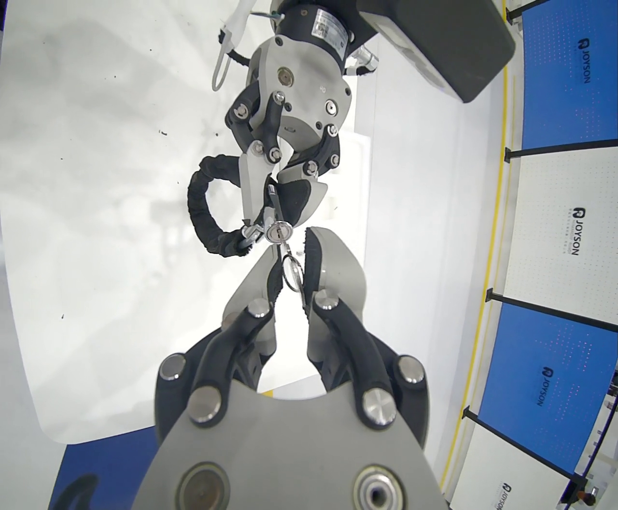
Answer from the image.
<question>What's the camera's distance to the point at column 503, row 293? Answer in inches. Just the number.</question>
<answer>90.7</answer>
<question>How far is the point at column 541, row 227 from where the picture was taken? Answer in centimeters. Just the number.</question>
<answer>201.9</answer>
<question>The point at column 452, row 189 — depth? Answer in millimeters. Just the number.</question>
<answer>1793</answer>
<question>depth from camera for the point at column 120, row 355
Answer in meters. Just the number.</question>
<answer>0.380</answer>
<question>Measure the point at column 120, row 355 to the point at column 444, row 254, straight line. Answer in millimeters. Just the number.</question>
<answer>2115</answer>
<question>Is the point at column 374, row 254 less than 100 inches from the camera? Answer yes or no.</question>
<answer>yes</answer>
